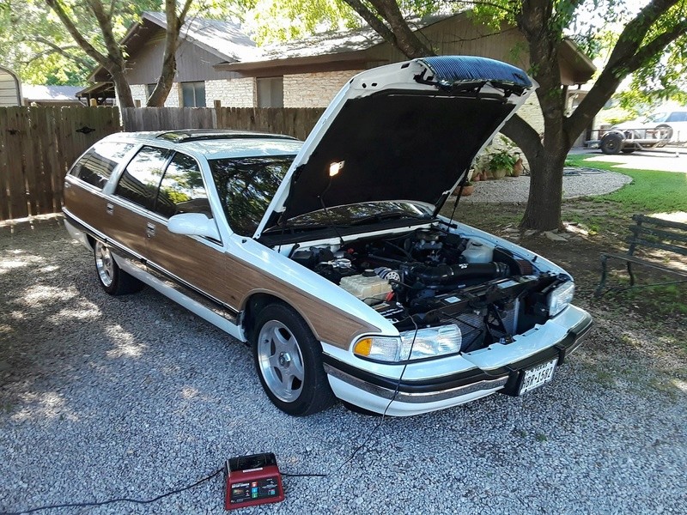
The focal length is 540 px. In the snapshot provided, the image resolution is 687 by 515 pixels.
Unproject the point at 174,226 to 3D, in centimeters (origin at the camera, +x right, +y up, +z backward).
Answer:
(-117, 22, -376)

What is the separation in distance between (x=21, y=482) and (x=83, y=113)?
317 inches

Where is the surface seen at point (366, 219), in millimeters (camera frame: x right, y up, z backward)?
(181, 303, -4309)

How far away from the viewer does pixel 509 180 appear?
49.3 feet

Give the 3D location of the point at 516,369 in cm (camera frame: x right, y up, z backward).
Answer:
(99, -64, -311)

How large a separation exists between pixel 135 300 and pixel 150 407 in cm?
211

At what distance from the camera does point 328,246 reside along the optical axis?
394 centimetres

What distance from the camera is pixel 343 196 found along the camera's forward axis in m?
4.16

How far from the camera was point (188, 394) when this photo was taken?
379cm

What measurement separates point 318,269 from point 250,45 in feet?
55.9

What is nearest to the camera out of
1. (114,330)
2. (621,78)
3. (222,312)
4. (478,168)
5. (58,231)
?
(222,312)

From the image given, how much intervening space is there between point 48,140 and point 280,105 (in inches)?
317

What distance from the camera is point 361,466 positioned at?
3.09m

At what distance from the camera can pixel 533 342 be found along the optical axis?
3379mm

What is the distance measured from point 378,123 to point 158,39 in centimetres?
1786

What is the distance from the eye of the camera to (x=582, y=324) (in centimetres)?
367

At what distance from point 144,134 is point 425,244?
3.00 m

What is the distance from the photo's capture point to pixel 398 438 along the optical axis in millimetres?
3365

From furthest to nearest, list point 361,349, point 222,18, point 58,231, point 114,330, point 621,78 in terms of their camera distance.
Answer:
point 222,18, point 58,231, point 621,78, point 114,330, point 361,349

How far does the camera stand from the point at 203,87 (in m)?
18.5

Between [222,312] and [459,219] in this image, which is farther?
[459,219]

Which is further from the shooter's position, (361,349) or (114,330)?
(114,330)
